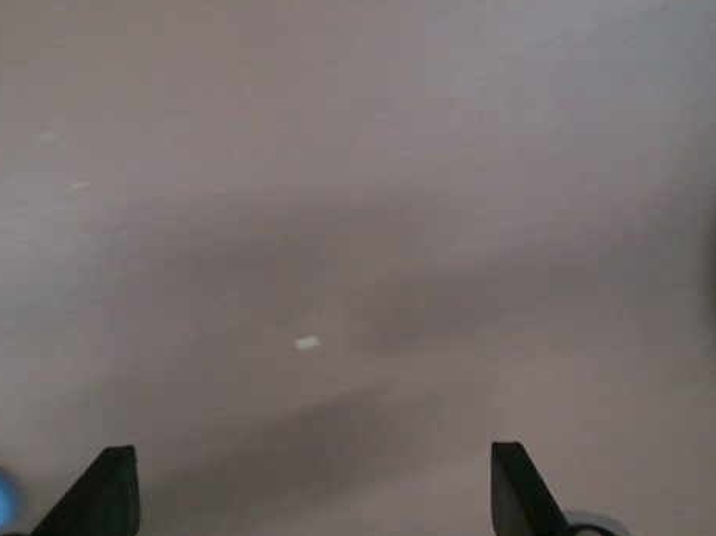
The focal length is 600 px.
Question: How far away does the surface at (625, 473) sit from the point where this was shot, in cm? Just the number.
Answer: 24.8

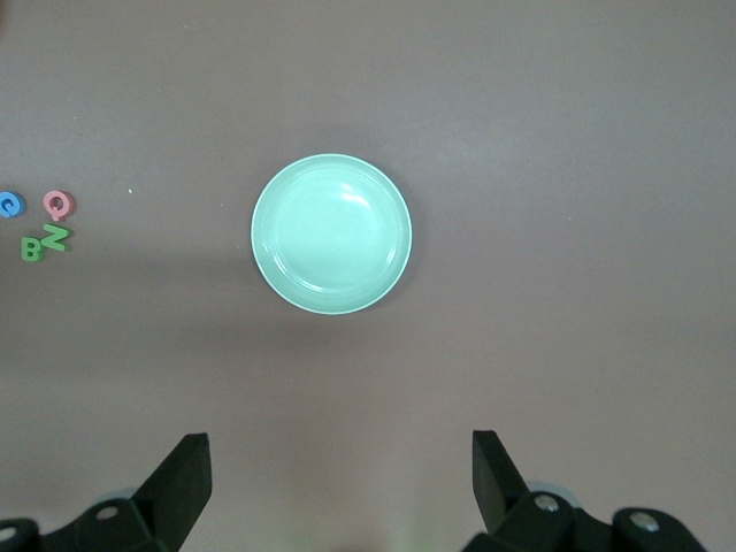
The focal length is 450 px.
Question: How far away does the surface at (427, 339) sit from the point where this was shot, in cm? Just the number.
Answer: 59.5

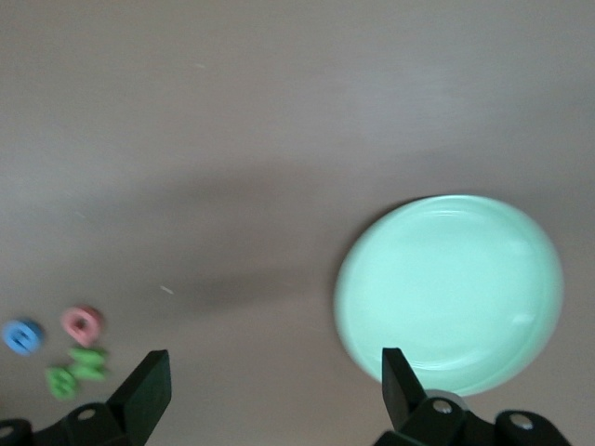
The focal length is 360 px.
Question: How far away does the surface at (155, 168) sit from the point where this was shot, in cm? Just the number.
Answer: 33.0

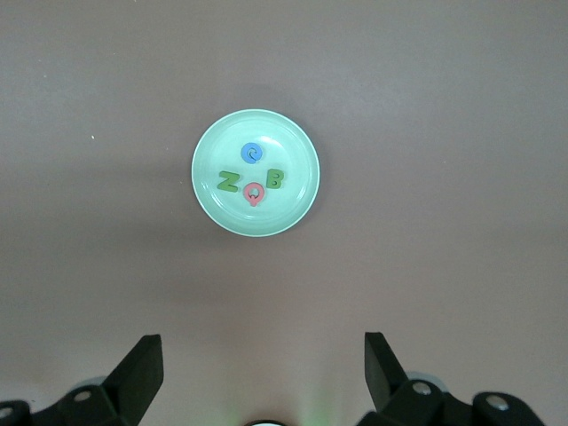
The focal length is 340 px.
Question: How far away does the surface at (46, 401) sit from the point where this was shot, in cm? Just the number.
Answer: 65.7

